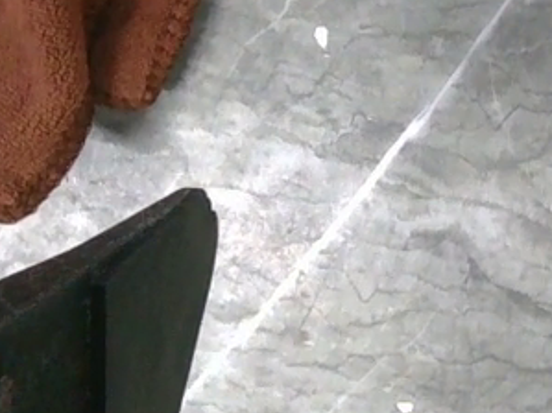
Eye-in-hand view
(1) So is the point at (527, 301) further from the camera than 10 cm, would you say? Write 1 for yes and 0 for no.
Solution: 1
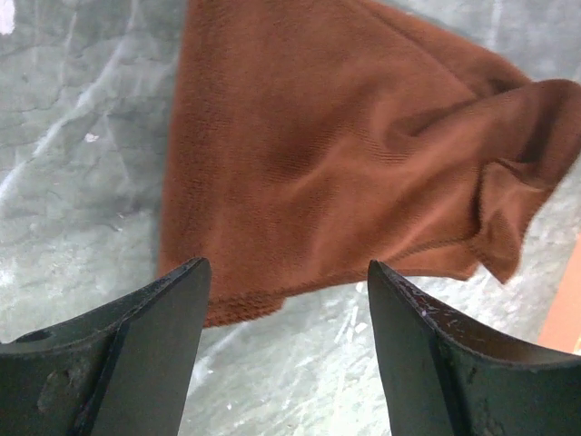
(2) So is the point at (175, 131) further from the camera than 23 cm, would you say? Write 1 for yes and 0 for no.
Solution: 0
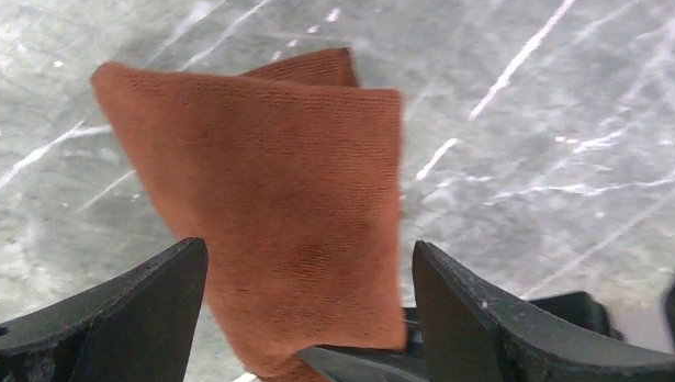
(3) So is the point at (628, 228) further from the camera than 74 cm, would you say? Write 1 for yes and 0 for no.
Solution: 0
